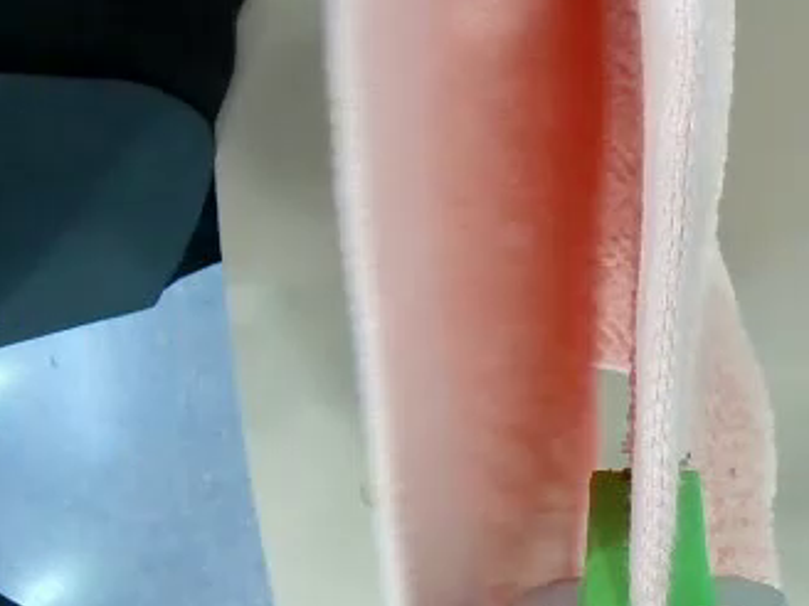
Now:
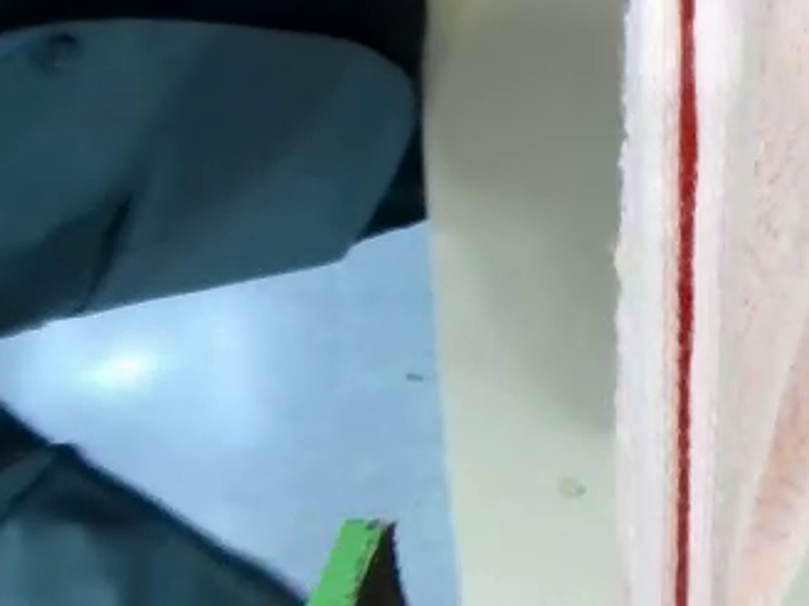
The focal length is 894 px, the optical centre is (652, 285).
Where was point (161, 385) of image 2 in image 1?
[14, 435]
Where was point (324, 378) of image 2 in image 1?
[171, 422]
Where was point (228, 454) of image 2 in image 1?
[83, 504]
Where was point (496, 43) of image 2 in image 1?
[289, 65]
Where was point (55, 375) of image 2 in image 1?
out of view
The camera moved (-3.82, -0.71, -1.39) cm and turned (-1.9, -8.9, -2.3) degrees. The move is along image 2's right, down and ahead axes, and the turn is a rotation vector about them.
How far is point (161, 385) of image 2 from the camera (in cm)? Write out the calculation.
Match in image 1: (14, 435)
Lens distortion: too large to triangulate
Estimated depth ~ 207.2 cm
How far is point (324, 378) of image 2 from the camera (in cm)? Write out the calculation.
Match in image 1: (171, 422)
Lens distortion: too large to triangulate
Estimated depth ~ 184.2 cm
